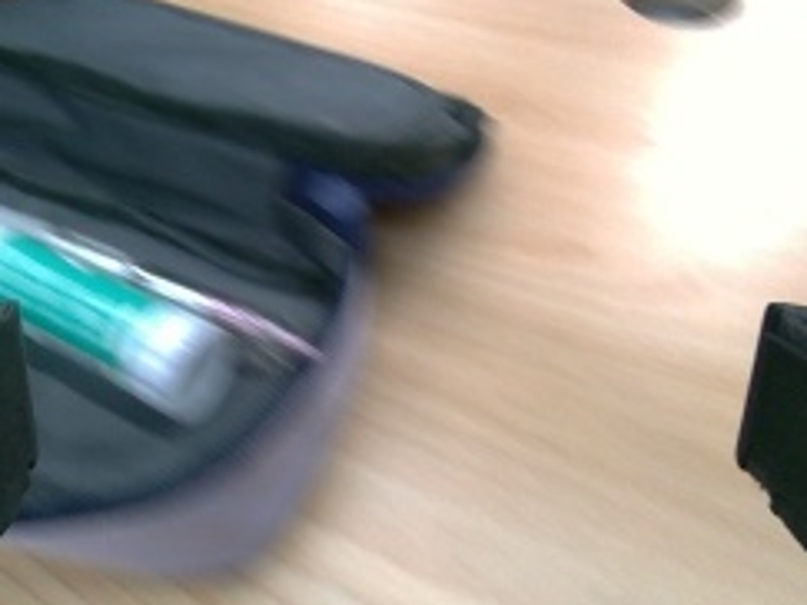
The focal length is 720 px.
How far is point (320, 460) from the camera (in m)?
0.187
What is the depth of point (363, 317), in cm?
21.5
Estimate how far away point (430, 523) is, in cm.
17.4
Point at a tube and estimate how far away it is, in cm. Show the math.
Position in the image: (71, 310)
Endpoints: (49, 345), (87, 267)
Size in pixels = √((87 - 49)² + (345 - 267)²) = 87 px
Real size ≈ 2.2 cm
Distance from the camera = focal length × real size / size in pixels = 720 × 2.2 / 87 = 18.2 cm
